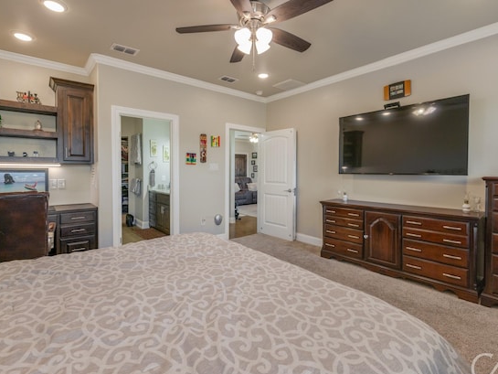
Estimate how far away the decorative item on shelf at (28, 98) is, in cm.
336.1
